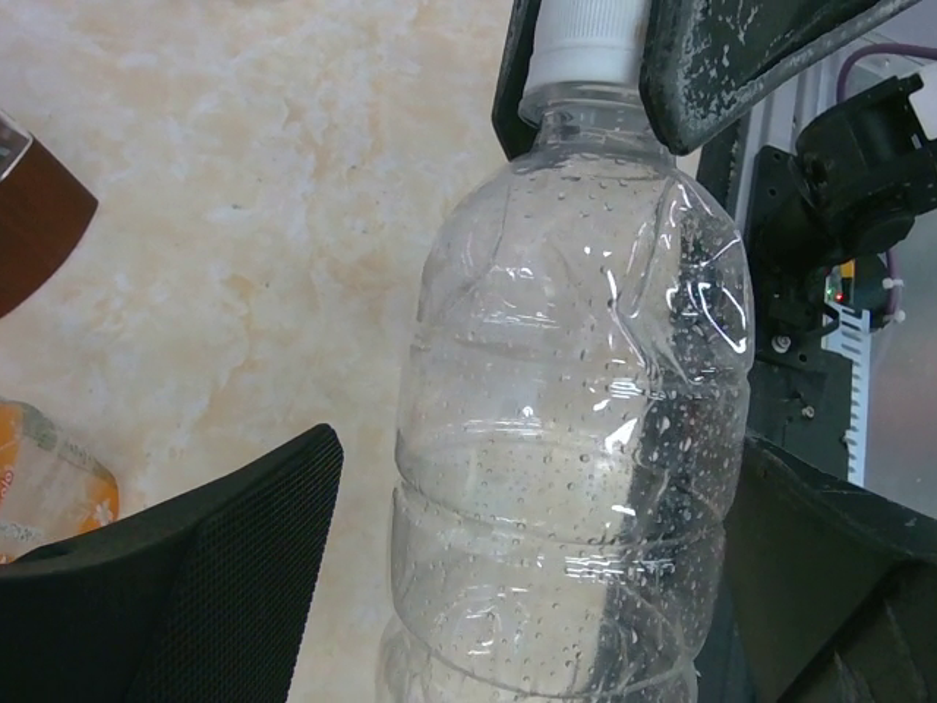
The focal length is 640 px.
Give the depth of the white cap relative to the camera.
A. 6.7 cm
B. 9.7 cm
B
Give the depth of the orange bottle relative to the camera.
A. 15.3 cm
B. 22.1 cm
B
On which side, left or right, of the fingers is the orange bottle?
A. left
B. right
A
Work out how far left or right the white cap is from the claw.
Right: 1.0 cm
